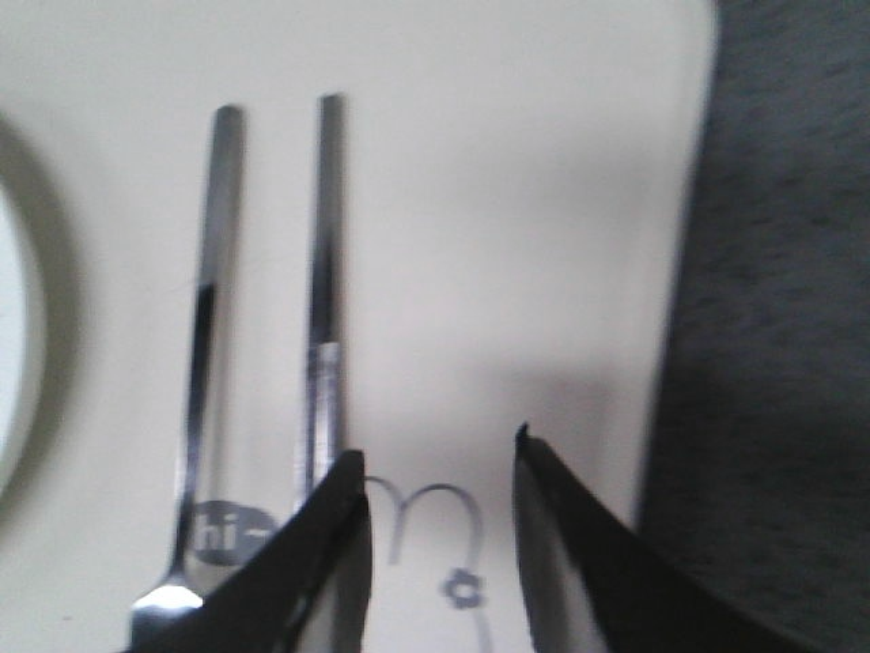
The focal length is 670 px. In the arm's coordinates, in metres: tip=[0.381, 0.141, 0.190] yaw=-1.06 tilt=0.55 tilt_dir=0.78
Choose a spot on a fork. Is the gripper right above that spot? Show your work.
Fork: at (173, 597)
Where the gripper would land: (489, 468)
Error right in the image ≈ -0.093 m
Error up in the image ≈ -0.036 m
Image right, in the arm's axes = (cos(yaw), sin(yaw)) = (cos(-1.06), sin(-1.06)) = (0.489, -0.872)
Image up, in the arm's axes = (-sin(yaw), cos(yaw)) = (0.872, 0.489)
Move = error right × image right + error up × image up = -0.093 × (0.489, -0.872) + (-0.036) × (0.872, 0.489) = (-0.077, 0.063) m
Target = tip + move = (0.381, 0.141) + (-0.077, 0.063) = (0.304, 0.204) m
Distance to move = √((-0.077)² + 0.063²) = 0.099 m
Lined up (within 0.02 m)? 0.099 ≥ 0.02, so no
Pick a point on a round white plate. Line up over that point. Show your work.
Round white plate: at (22, 346)
Where the gripper would land: (489, 468)
Error right in the image ≈ -0.126 m
Error up in the image ≈ 0.036 m
Image right, in the arm's axes = (cos(yaw), sin(yaw)) = (cos(-1.06), sin(-1.06)) = (0.489, -0.872)
Image up, in the arm's axes = (-sin(yaw), cos(yaw)) = (0.872, 0.489)
Move = error right × image right + error up × image up = -0.126 × (0.489, -0.872) + 0.036 × (0.872, 0.489) = (-0.030, 0.127) m
Target = tip + move = (0.381, 0.141) + (-0.030, 0.127) = (0.351, 0.268) m
Distance to move = √((-0.030)² + 0.127²) = 0.130 m
Already lined up (within 0.02 m)? 0.130 ≥ 0.02, so no
